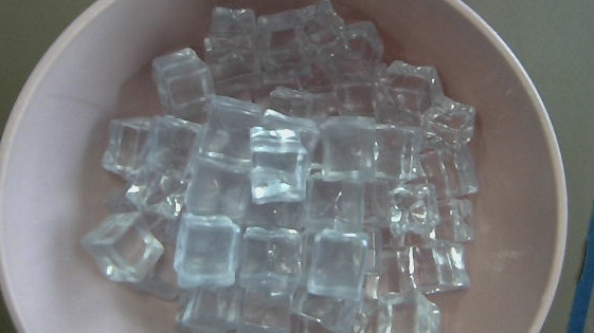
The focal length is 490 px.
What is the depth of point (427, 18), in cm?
18.5
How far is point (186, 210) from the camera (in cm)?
20.6
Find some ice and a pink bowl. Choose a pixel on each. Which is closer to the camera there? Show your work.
Ice: pixel (123, 248), depth ≈ 21.2 cm
Pink bowl: pixel (90, 79), depth ≈ 18.9 cm
Depths: 18.9 < 21.2
Answer: pink bowl
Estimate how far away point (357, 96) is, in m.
0.23
